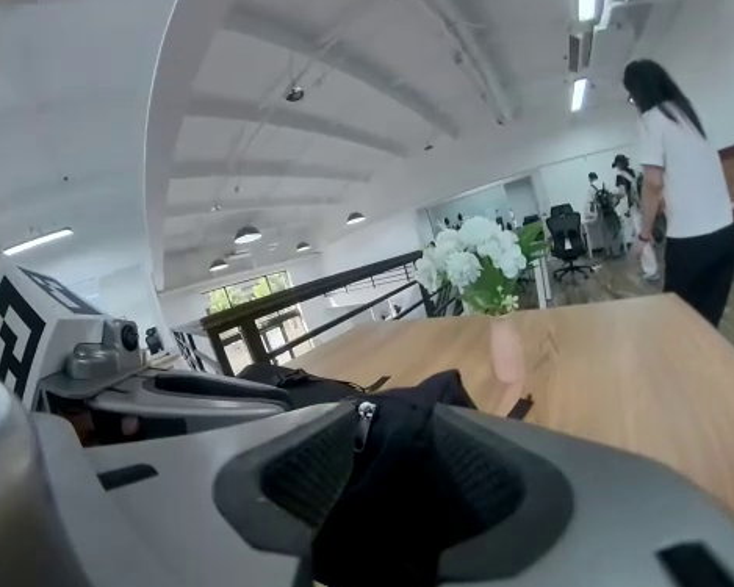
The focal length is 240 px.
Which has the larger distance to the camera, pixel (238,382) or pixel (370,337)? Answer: Pixel (370,337).
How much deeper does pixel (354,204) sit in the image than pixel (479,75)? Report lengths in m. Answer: 3.83m.
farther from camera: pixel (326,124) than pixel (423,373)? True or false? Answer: True.
